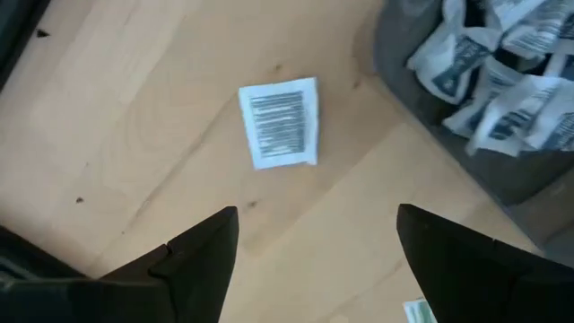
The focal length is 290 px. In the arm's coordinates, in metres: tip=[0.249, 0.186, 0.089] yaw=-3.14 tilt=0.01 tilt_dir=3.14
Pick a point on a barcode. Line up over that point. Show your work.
Barcode: pixel (280, 123)
Going straight down, the gripper lands at: (303, 146)
Error right in the picture ~ -0.015 m
Error up in the picture ~ 0.016 m
Picture right, in the arm's axes = (cos(yaw), sin(yaw)) = (cos(-3.14), sin(-3.14)) = (-1.000, -0.002)
Picture up, in the arm's axes = (-sin(yaw), cos(yaw)) = (0.002, -1.000)
Move = error right * picture right + error up * picture up = -0.015 * (-1.000, -0.002) + 0.016 * (0.002, -1.000) = (0.015, -0.016) m
Goal = tip + move = (0.249, 0.186) + (0.015, -0.016) = (0.264, 0.170) m
Length of the move = sqrt(0.015**2 + (-0.016)**2) = 0.022 m
Lined up before moving (within 0.02 m)? 0.022 >= 0.02, so no
